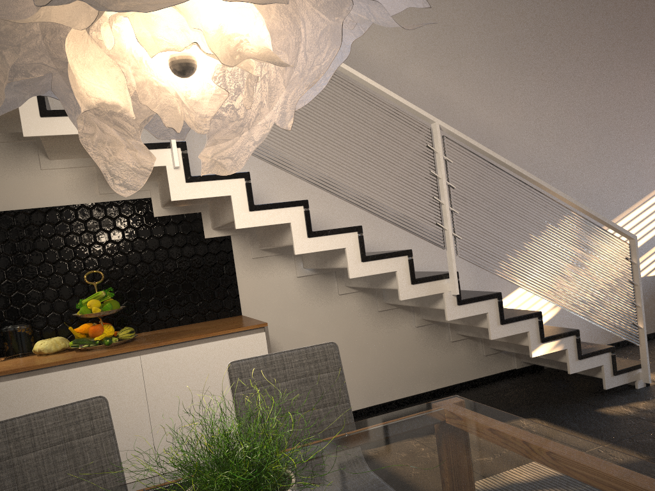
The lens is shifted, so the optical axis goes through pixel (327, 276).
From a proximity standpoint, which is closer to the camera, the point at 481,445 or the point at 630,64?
the point at 481,445

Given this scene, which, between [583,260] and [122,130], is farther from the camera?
[583,260]

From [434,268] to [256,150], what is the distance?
200 centimetres

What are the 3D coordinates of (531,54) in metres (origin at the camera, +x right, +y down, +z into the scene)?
(1.68, -1.84, 4.67)

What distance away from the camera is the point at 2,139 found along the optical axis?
3.22 meters

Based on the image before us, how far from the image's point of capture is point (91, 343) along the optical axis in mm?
3019

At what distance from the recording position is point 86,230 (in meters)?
3.39

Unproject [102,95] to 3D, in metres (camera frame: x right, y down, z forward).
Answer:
(-0.43, -0.34, 1.08)

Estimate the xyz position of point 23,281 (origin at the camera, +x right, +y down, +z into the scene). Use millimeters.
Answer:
(-1756, 29, 3269)

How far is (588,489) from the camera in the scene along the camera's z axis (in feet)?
3.90

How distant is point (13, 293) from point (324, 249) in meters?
1.82

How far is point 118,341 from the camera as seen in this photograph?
3.11 meters

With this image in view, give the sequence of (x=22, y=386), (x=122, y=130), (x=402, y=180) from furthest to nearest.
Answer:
(x=402, y=180), (x=22, y=386), (x=122, y=130)

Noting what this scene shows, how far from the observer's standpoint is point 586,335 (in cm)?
493

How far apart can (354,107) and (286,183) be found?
3.25ft

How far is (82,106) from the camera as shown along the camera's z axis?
1134 mm

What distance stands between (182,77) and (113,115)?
24 centimetres

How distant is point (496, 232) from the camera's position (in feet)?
11.1

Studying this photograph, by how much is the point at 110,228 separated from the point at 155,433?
4.20ft

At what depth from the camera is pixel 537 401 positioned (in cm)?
395

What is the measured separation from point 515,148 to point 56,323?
11.9ft

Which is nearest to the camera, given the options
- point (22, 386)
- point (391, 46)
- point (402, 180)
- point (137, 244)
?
point (22, 386)
